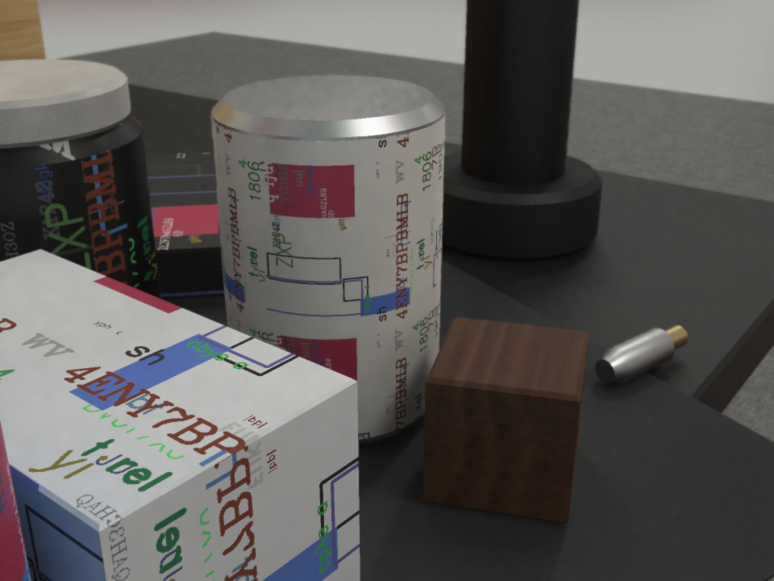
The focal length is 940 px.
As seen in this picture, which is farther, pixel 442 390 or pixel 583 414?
pixel 583 414

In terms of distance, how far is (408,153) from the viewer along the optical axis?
27.7cm

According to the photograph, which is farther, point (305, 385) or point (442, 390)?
point (442, 390)

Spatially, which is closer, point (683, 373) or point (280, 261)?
point (280, 261)

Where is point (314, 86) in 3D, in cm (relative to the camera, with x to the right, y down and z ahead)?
(-2.4, -6.7, 31.0)

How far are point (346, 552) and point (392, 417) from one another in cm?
8.3

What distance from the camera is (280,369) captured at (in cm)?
21.9

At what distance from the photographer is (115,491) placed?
0.176 m

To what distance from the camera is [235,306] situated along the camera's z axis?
0.304 m

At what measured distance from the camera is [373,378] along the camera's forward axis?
0.984 feet

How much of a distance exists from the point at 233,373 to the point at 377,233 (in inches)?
3.14

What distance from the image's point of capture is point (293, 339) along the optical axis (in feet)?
0.961

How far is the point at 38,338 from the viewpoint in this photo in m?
0.234

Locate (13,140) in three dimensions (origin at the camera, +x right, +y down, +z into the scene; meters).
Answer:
(-0.118, -0.047, 0.296)

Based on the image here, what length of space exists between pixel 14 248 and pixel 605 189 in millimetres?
370

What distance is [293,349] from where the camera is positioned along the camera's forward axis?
294 millimetres
